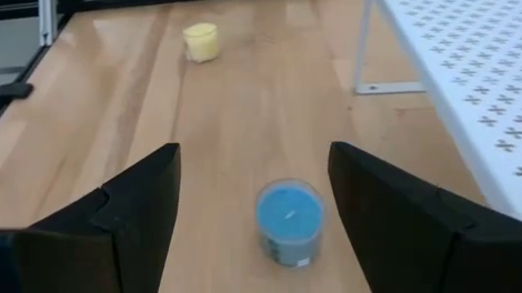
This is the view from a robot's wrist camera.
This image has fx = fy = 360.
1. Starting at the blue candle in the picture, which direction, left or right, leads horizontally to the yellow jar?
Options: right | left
left
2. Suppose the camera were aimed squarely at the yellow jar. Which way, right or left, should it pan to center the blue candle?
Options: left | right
right
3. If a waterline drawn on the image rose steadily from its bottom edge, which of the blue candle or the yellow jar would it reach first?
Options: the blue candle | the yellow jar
the blue candle
